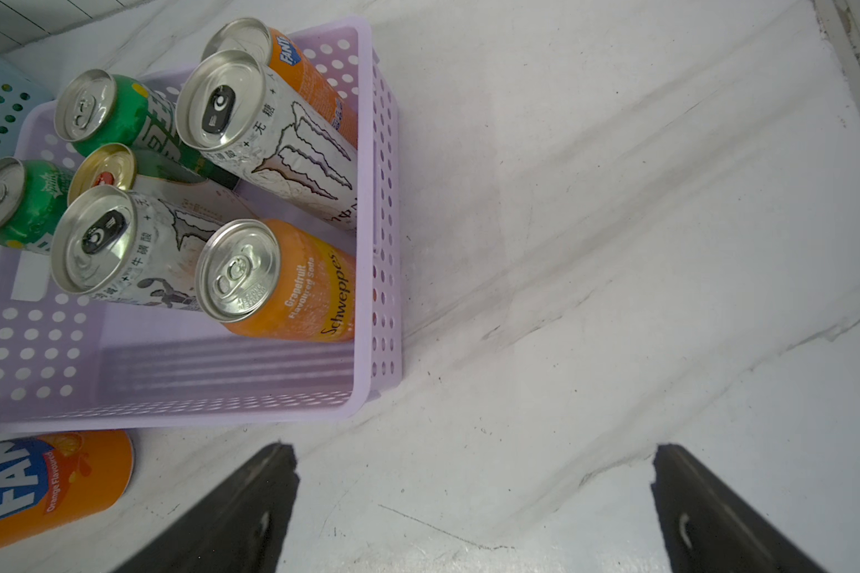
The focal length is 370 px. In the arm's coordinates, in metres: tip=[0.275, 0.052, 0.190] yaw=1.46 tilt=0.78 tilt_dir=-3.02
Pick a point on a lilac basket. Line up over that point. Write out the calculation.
Lilac basket: at (68, 361)
Spot straight below the gripper: (530, 407)
Error right in the picture ≈ -0.406 m
Error up in the picture ≈ 0.025 m
Picture right, in the arm's axes = (cos(yaw), sin(yaw)) = (cos(1.46), sin(1.46)) = (0.111, 0.994)
Picture up, in the arm's axes = (-sin(yaw), cos(yaw)) = (-0.994, 0.111)
Move = error right × picture right + error up × picture up = -0.406 × (0.111, 0.994) + 0.025 × (-0.994, 0.111) = (-0.070, -0.401) m
Goal = tip + move = (0.275, 0.052) + (-0.070, -0.401) = (0.205, -0.349) m
Length of the move = √((-0.070)² + (-0.401)²) = 0.407 m
Lined up before the move (within 0.02 m)? 0.407 ≥ 0.02, so no
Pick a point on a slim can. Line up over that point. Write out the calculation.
Slim can: at (246, 119)
Spot straight below the gripper: (530, 407)
Error right in the picture ≈ -0.125 m
Error up in the picture ≈ 0.132 m
Picture right, in the arm's axes = (cos(yaw), sin(yaw)) = (cos(1.46), sin(1.46)) = (0.111, 0.994)
Picture up, in the arm's axes = (-sin(yaw), cos(yaw)) = (-0.994, 0.111)
Move = error right × picture right + error up × picture up = -0.125 × (0.111, 0.994) + 0.132 × (-0.994, 0.111) = (-0.145, -0.110) m
Goal = tip + move = (0.275, 0.052) + (-0.145, -0.110) = (0.130, -0.058) m
Length of the move = √((-0.145)² + (-0.110)²) = 0.182 m
Lined up before the move (within 0.02 m)? 0.182 ≥ 0.02, so no
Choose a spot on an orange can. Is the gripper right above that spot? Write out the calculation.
Orange can: at (31, 484)
Spot straight below the gripper: (530, 407)
Error right in the picture ≈ -0.334 m
Error up in the picture ≈ -0.051 m
Picture right, in the arm's axes = (cos(yaw), sin(yaw)) = (cos(1.46), sin(1.46)) = (0.111, 0.994)
Picture up, in the arm's axes = (-sin(yaw), cos(yaw)) = (-0.994, 0.111)
Move = error right × picture right + error up × picture up = -0.334 × (0.111, 0.994) + (-0.051) × (-0.994, 0.111) = (0.014, -0.338) m
Goal = tip + move = (0.275, 0.052) + (0.014, -0.338) = (0.289, -0.286) m
Length of the move = √(0.014² + (-0.338)²) = 0.338 m
Lined up (within 0.02 m)? 0.338 ≥ 0.02, so no
